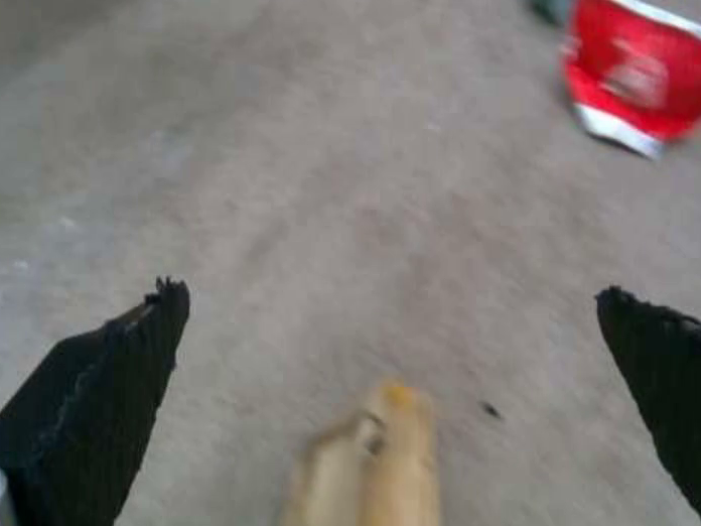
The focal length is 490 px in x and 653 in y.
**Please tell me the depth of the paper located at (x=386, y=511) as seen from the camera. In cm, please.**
25.1 centimeters

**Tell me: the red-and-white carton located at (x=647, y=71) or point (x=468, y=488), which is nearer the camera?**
point (x=468, y=488)

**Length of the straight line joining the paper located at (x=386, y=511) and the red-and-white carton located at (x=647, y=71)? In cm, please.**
42.0 centimeters

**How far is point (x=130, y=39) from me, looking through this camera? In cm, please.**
51.4 centimeters

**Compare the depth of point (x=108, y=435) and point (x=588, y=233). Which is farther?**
point (x=588, y=233)

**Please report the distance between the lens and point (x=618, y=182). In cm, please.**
46.4 centimeters

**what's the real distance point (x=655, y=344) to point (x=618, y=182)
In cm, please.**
41.4 centimeters

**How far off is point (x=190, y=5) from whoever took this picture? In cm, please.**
55.2 centimeters

